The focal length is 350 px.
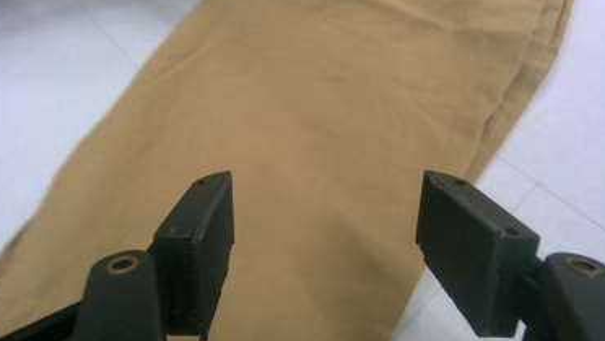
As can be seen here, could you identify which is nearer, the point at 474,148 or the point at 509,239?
the point at 509,239

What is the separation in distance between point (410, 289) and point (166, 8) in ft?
0.72

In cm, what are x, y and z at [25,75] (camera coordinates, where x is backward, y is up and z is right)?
(-20.3, 5.6, -16.3)

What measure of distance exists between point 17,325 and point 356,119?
165 mm

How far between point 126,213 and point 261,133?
0.07m

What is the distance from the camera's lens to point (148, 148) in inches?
6.78

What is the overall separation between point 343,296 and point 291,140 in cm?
7.4

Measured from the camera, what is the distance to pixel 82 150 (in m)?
0.17

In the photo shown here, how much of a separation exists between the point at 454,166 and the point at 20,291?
0.622 feet

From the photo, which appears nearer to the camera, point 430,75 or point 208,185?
point 208,185

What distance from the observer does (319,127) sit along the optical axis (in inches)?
6.70

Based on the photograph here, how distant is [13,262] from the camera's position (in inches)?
5.64

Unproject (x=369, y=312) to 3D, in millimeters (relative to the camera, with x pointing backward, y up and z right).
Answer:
(-132, -53, 25)

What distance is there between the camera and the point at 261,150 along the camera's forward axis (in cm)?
16.8

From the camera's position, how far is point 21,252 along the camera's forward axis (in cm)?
14.5

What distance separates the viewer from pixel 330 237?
147 millimetres

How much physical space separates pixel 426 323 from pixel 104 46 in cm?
22.8

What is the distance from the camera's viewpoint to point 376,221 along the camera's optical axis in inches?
5.89

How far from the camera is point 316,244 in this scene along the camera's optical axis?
0.479 feet

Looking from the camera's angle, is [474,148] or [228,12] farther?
[228,12]

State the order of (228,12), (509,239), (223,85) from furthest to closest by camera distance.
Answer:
(228,12), (223,85), (509,239)

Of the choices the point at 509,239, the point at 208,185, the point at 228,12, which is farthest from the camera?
the point at 228,12

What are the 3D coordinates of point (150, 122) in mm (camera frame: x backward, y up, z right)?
(-180, 25, -78)
